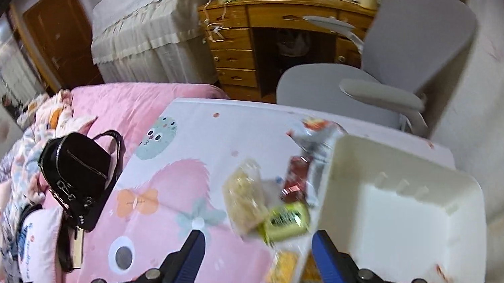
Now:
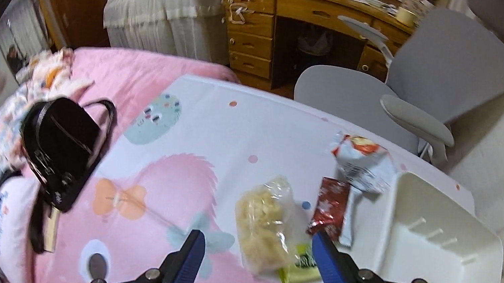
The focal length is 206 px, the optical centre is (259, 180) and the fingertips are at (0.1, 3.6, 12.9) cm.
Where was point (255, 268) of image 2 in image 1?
[242, 232]
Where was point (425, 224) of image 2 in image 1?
[388, 179]
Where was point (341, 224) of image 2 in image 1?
[305, 189]
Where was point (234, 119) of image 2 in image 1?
[218, 126]
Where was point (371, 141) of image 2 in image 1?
[321, 120]
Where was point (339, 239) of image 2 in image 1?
[306, 200]
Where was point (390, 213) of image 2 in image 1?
[329, 172]
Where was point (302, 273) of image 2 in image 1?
[278, 229]
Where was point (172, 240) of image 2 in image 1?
[180, 222]
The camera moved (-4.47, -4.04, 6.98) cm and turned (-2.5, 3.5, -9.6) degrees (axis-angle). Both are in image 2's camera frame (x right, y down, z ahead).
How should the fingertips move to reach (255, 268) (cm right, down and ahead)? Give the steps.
In image 1: (242, 232)
Lens distortion: too large to triangulate
Depth by eye ≈ 20.0 cm
Right of the camera ≈ -0.3 cm
Down from the camera ≈ 9.2 cm
From the fingertips = (right, down, depth) − fingertips = (-0.3, 9.2, 20.0) − (0.1, 3.6, 12.9) = (-0.4, 5.6, 7.1) cm
Between the fingers? no
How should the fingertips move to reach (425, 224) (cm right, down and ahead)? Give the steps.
In image 1: (388, 179)
Lens distortion: too large to triangulate
Depth by eye ≈ 19.7 cm
Right of the camera ≈ 21.6 cm
Down from the camera ≈ 5.7 cm
From the fingertips = (right, down, depth) − fingertips = (21.6, 5.7, 19.7) − (0.1, 3.6, 12.9) = (21.5, 2.1, 6.8) cm
Between the fingers? no
